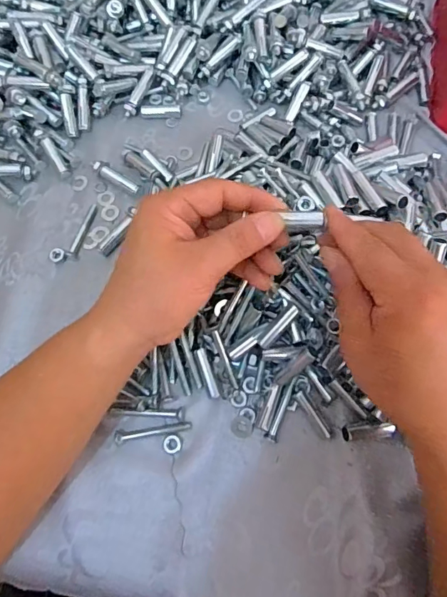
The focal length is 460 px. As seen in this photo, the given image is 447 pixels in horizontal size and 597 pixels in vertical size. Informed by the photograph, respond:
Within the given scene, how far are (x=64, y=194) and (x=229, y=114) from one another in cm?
18.1

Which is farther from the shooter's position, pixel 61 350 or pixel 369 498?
pixel 369 498

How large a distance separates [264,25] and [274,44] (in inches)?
1.26

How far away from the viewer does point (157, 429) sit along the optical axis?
365mm

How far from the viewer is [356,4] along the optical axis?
1.481 ft

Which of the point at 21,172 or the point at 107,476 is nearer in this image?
the point at 107,476

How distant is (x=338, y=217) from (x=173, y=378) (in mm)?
181

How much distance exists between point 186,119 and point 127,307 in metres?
0.254

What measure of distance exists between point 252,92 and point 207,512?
0.374 m

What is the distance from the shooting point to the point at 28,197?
0.432 metres

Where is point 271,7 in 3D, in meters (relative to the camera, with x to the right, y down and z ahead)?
(0.049, -0.298, 0.445)

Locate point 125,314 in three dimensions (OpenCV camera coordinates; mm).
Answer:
(-58, 8, 279)

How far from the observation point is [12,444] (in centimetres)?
29.1

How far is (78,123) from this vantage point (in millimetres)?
446

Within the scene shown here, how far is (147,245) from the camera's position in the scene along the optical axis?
0.908 ft

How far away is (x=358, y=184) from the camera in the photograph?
0.353 meters

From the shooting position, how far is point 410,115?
1.421 ft

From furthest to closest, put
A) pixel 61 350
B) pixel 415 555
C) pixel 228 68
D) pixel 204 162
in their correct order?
1. pixel 228 68
2. pixel 204 162
3. pixel 415 555
4. pixel 61 350

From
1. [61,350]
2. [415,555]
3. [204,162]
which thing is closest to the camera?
[61,350]

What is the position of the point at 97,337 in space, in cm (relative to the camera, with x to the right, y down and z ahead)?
(-7.5, 2.2, 28.3)

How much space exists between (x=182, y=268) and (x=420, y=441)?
0.550 ft

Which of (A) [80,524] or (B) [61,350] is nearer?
(B) [61,350]

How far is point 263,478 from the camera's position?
35.6cm
